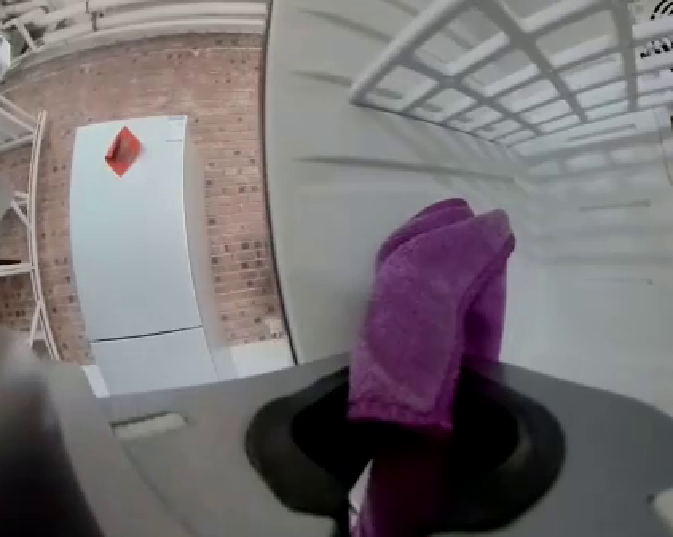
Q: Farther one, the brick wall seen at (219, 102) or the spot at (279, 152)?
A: brick wall seen at (219, 102)
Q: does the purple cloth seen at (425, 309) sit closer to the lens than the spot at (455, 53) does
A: yes
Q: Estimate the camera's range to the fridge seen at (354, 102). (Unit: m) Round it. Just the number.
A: 0.10
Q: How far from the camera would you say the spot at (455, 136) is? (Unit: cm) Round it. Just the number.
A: 13
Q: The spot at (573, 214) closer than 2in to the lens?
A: no
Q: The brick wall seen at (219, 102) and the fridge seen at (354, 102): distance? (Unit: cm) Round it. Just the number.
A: 173
